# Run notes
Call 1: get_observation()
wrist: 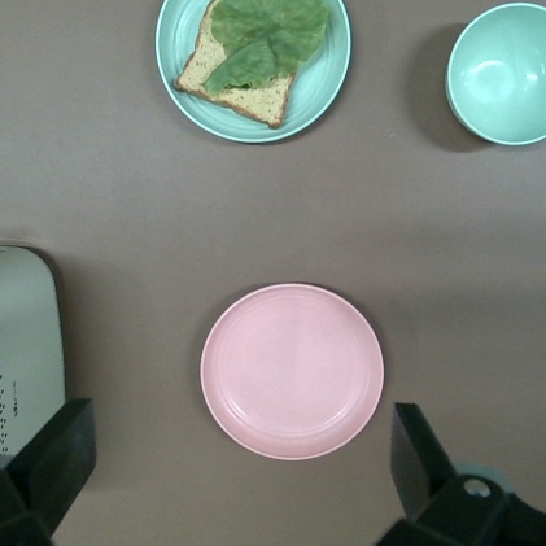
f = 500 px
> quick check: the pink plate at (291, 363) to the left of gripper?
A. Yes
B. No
B.
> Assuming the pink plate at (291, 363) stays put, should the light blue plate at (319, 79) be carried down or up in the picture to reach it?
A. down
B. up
A.
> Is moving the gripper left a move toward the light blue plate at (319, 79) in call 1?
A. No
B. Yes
A.
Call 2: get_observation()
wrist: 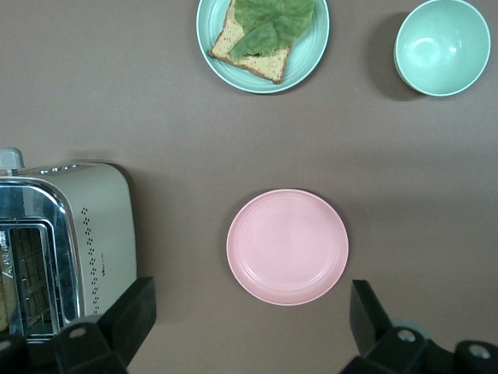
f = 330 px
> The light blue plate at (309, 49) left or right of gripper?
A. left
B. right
B.
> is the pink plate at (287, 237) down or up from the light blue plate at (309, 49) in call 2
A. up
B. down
B.
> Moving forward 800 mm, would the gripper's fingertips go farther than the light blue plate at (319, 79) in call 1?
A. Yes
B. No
A.
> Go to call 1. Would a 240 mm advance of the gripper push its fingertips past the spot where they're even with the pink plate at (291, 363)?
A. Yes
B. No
B.
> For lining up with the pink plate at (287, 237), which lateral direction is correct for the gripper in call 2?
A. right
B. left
A.
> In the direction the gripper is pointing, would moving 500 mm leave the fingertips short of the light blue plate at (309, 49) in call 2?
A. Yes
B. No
B.
